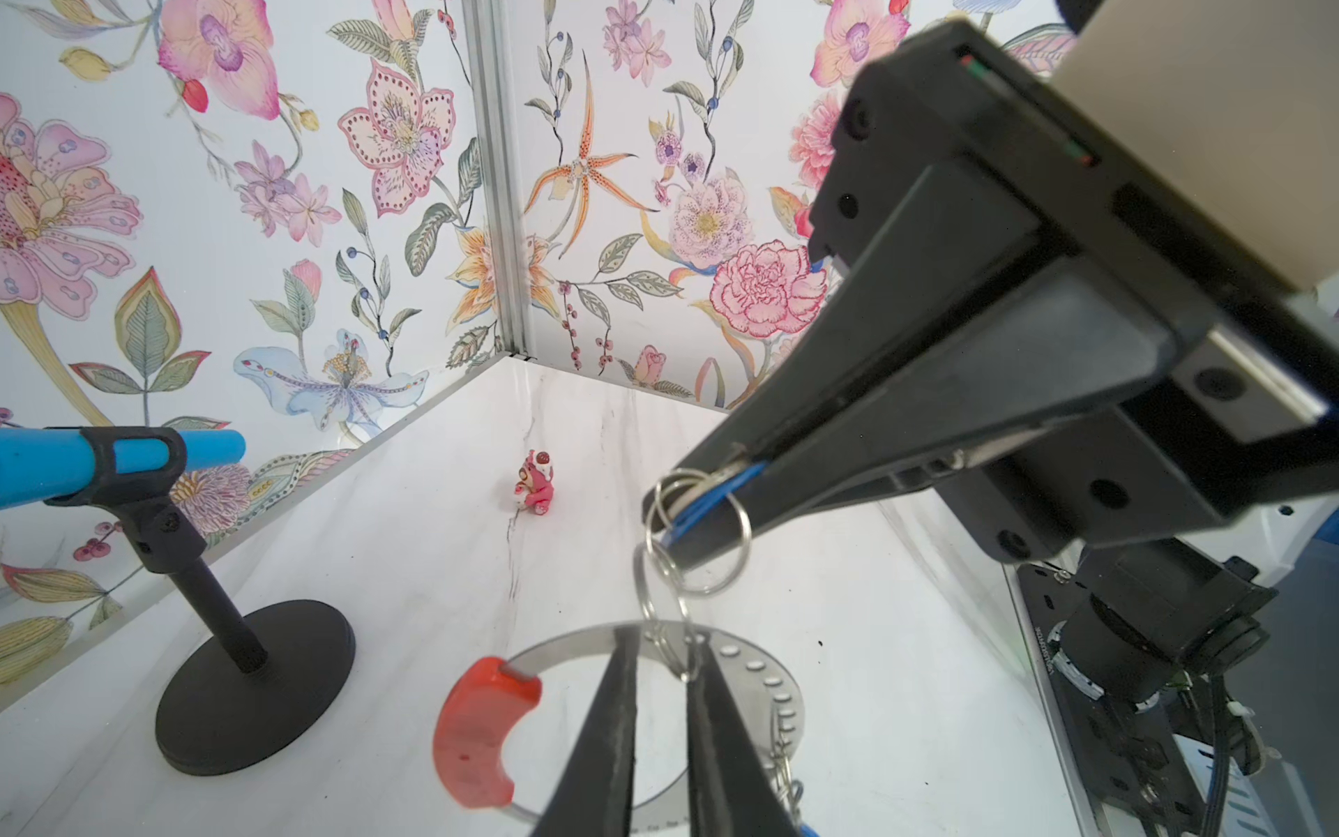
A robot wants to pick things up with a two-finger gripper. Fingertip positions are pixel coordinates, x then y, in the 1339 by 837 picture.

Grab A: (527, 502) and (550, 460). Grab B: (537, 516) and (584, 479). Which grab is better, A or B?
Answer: A

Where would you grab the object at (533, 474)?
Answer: [[511, 485], [563, 477]]

